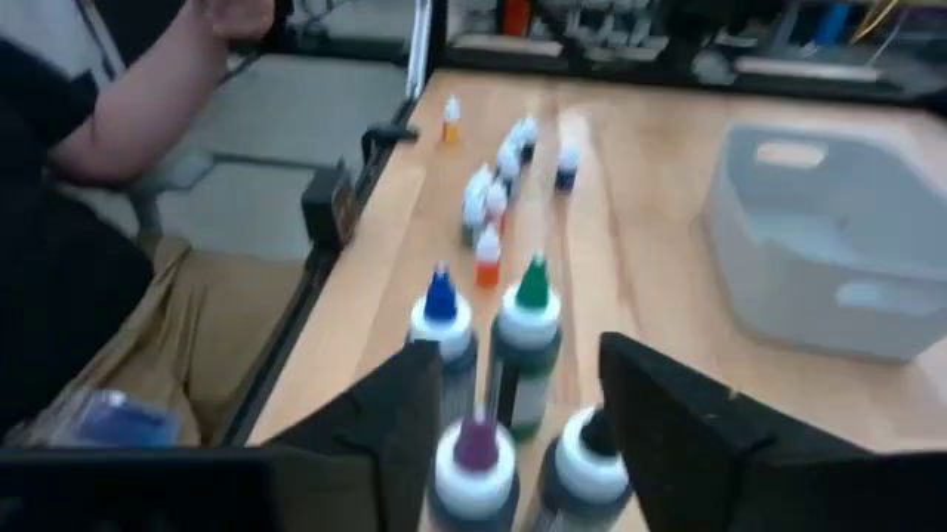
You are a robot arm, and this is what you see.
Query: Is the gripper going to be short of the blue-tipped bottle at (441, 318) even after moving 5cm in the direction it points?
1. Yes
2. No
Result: 1
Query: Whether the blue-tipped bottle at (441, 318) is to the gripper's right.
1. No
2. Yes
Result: 1
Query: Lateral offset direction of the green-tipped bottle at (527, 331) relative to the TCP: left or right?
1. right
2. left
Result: 1
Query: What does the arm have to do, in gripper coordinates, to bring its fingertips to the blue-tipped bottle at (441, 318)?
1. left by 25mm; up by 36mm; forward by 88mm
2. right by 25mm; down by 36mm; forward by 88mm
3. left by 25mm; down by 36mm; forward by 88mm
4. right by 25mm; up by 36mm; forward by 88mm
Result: 3
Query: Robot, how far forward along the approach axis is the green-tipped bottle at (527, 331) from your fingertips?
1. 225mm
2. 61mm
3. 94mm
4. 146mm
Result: 3
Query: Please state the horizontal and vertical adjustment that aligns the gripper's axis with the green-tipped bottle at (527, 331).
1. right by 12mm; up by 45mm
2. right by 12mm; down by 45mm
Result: 2
